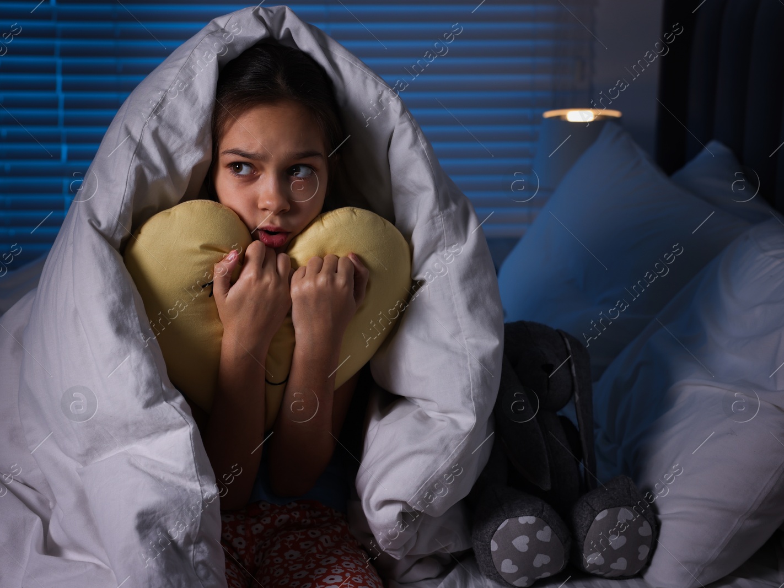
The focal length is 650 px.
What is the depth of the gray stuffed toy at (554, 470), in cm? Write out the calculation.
Endpoints: (528, 322), (528, 586)
True size ~ 38.0 cm
Apparent size = 586 - 322 = 264 px
Distance from the camera = focal length * true size / apparent size = 650 * 38.0 / 264 = 93.6 cm
